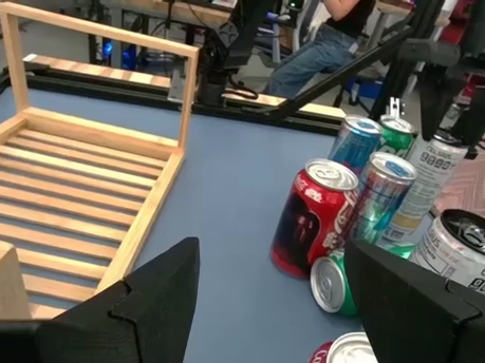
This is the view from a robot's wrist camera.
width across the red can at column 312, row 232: 6.7 cm
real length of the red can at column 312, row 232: 13.1 cm
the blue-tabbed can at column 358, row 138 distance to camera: 41.7 cm
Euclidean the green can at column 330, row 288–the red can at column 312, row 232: 5.7 cm
